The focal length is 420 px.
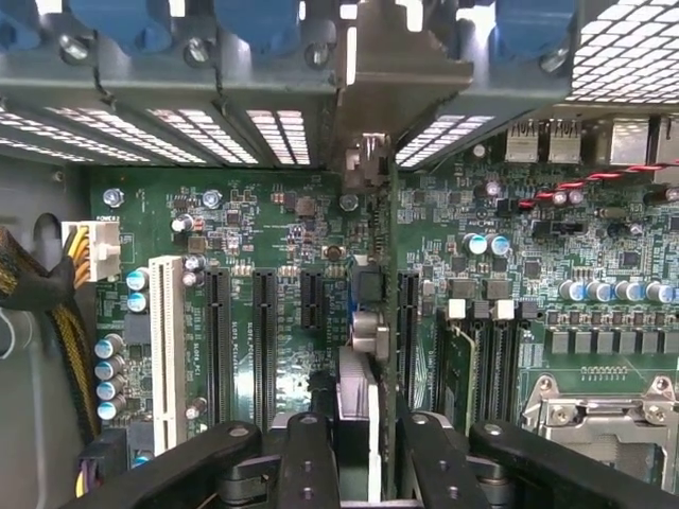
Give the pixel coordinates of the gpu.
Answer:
(373, 318)

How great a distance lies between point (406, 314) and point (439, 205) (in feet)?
0.164

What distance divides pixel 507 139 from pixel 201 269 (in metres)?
0.137

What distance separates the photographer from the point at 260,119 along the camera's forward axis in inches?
3.66

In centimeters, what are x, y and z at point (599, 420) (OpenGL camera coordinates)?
(12.0, -7.4, -19.0)

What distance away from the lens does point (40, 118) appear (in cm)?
9.1

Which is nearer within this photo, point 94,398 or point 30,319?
point 30,319

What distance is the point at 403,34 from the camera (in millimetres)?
70

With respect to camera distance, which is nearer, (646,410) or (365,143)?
(365,143)

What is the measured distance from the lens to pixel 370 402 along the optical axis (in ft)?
0.375

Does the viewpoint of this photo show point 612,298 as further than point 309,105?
Yes

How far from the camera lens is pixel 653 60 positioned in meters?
0.109

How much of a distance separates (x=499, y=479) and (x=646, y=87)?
0.414ft

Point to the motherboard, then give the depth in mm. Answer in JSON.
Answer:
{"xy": [264, 222], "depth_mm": 181}

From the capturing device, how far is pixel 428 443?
9.4 centimetres

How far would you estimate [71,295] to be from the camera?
5.44 inches

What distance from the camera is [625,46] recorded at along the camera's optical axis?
10.0 cm

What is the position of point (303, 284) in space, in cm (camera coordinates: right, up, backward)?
(-1.5, -1.1, -17.7)

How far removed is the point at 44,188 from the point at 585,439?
0.253 meters
